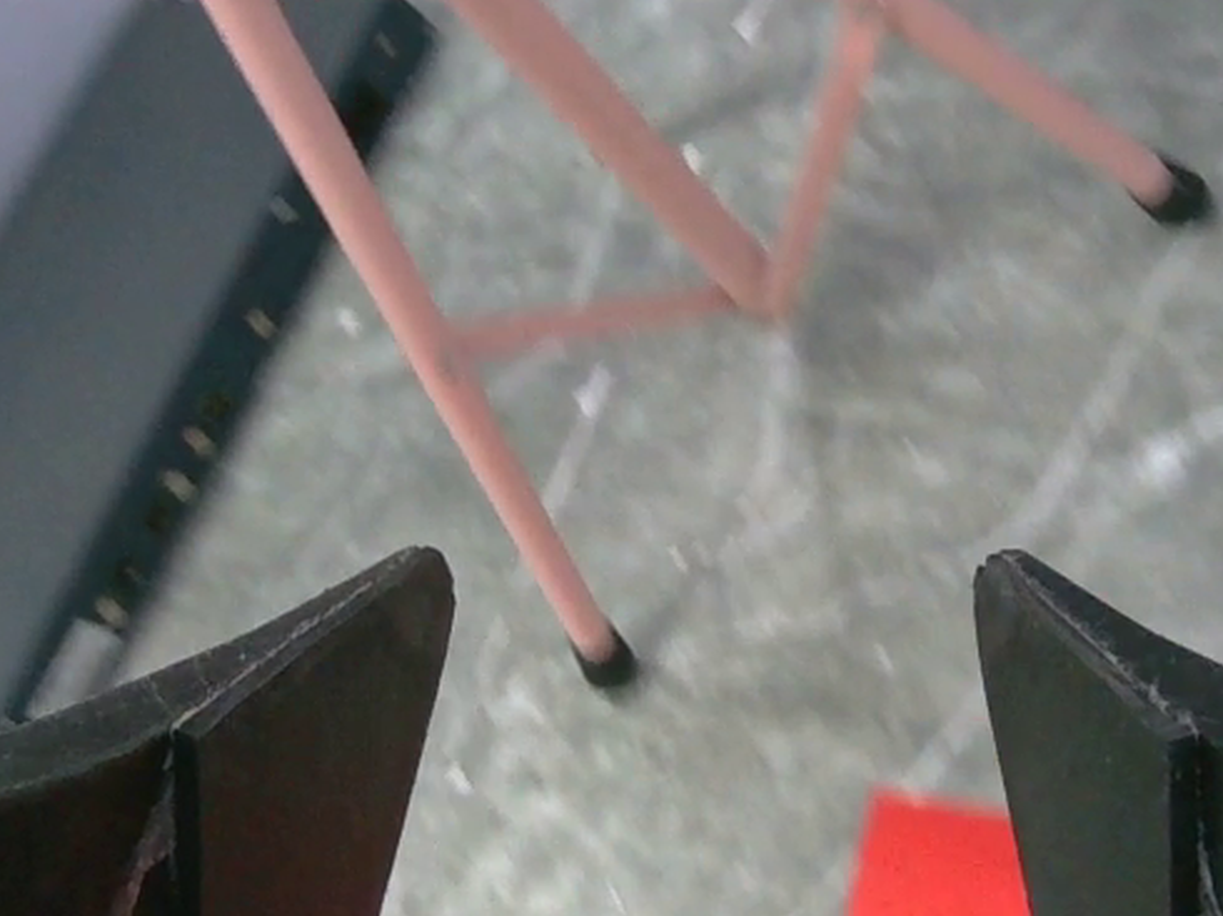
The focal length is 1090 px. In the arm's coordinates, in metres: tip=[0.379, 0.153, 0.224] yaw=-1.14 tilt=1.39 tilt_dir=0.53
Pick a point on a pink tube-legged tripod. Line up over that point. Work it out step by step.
Pink tube-legged tripod: at (1164, 190)
Where the gripper would land: (1076, 805)
Gap right in the picture: about 0.060 m
Gap up in the picture: about 0.185 m
Picture right, in the arm's axes = (cos(yaw), sin(yaw)) = (cos(-1.14), sin(-1.14)) = (0.418, -0.909)
Picture up, in the arm's axes = (-sin(yaw), cos(yaw)) = (0.909, 0.418)
Move = gap right * picture right + gap up * picture up = 0.060 * (0.418, -0.909) + 0.185 * (0.909, 0.418) = (0.193, 0.023) m
Goal = tip + move = (0.379, 0.153) + (0.193, 0.023) = (0.572, 0.176) m
Length of the move = sqrt(0.193^2 + 0.023^2) = 0.194 m
Lined up before the move (within 0.02 m)? 0.194 >= 0.02, so no
